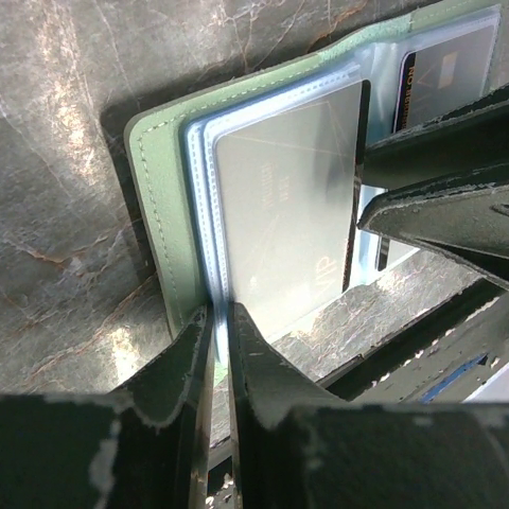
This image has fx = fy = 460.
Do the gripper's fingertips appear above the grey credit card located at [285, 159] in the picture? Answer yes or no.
No.

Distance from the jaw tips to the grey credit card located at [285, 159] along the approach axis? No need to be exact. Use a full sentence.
Depth-wise, along the approach, the grey credit card located at [285, 159] lies in front of the fingers by 2 cm.

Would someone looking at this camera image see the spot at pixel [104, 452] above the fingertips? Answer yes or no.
No.

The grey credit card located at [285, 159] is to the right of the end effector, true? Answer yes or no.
Yes

